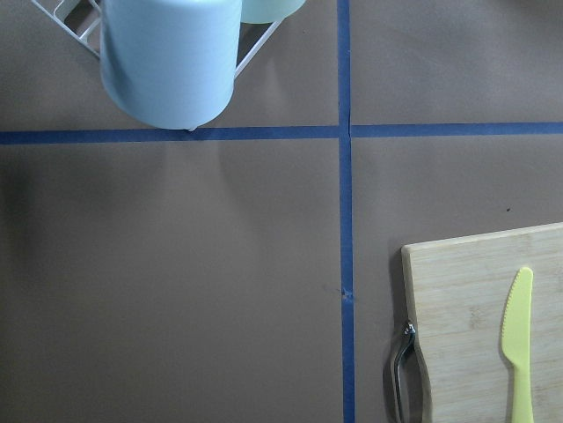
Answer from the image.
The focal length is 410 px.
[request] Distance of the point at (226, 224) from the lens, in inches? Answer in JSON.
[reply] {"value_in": 12.9}
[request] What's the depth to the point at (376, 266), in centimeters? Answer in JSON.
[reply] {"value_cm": 33.6}
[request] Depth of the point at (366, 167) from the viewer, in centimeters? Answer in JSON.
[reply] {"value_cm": 33.2}
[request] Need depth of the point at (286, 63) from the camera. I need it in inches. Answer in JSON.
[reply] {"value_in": 12.8}
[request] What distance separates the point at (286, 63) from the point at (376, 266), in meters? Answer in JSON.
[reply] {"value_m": 0.180}
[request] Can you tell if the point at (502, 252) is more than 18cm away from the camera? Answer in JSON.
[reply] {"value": true}
